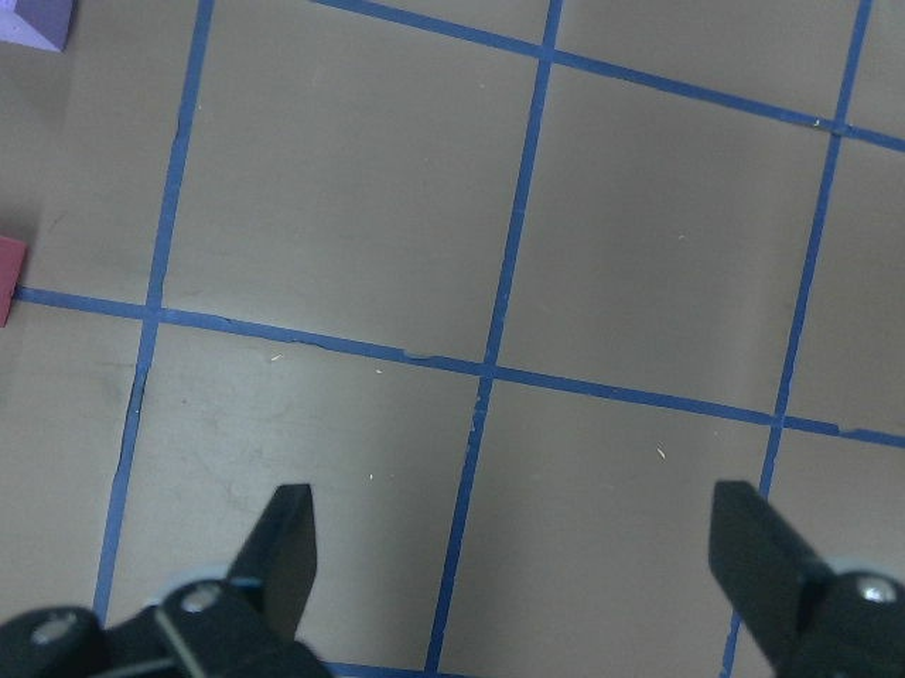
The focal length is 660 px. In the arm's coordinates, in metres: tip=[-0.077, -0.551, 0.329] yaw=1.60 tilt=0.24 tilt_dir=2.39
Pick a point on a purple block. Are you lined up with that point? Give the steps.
Purple block: pixel (30, 24)
Where the gripper would land: (414, 376)
Offset right in the picture ≈ -0.233 m
Offset up in the picture ≈ 0.227 m
Picture right, in the arm's axes = (cos(yaw), sin(yaw)) = (cos(1.60), sin(1.60)) = (-0.029, 1.000)
Picture up, in the arm's axes = (-sin(yaw), cos(yaw)) = (-1.000, -0.029)
Move = offset right × picture right + offset up × picture up = -0.233 × (-0.029, 1.000) + 0.227 × (-1.000, -0.029) = (-0.220, -0.240) m
New position = tip + move = (-0.077, -0.551) + (-0.220, -0.240) = (-0.297, -0.791) m
Length of the move = √((-0.220)² + (-0.240)²) = 0.326 m
Lined up (within 0.02 m)? 0.326 ≥ 0.02, so no
